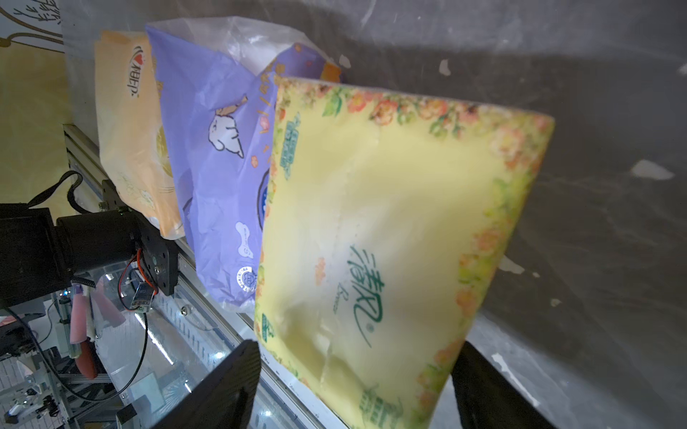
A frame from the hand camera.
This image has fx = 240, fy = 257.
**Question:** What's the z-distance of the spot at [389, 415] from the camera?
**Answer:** 8 cm

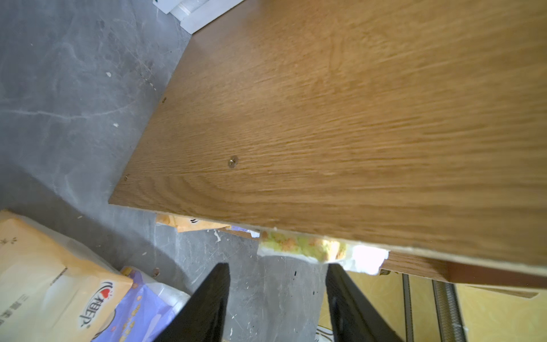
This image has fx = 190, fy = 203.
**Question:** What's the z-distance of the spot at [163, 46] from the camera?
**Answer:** 25 cm

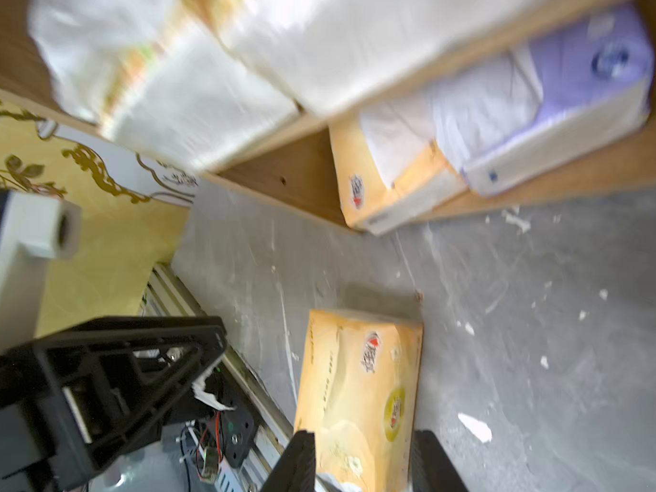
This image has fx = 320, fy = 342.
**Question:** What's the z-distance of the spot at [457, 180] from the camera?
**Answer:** 23 cm

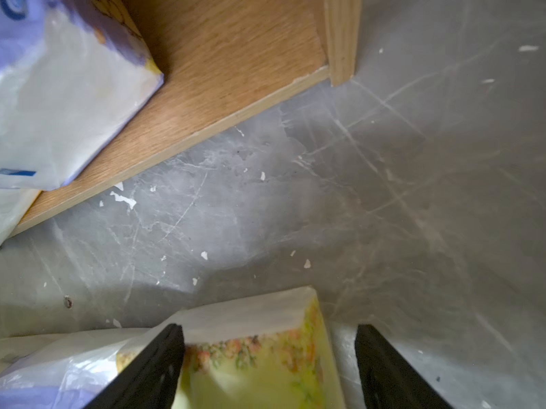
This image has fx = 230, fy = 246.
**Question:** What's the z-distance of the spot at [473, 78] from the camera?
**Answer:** 11 cm

